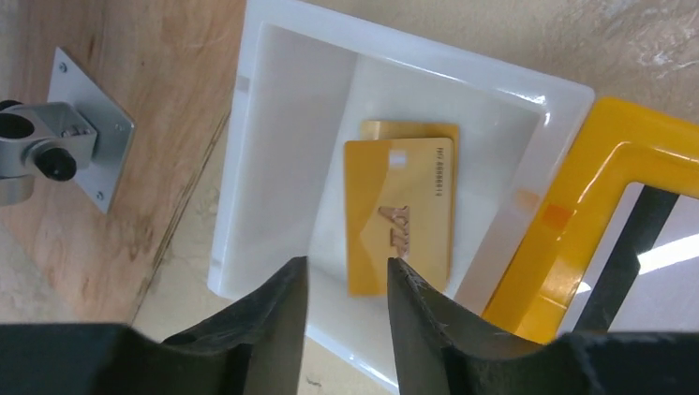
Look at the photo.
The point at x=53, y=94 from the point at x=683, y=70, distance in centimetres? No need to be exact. 42
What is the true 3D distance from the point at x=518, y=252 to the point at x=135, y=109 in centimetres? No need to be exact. 28
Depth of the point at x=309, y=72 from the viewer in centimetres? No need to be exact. 18
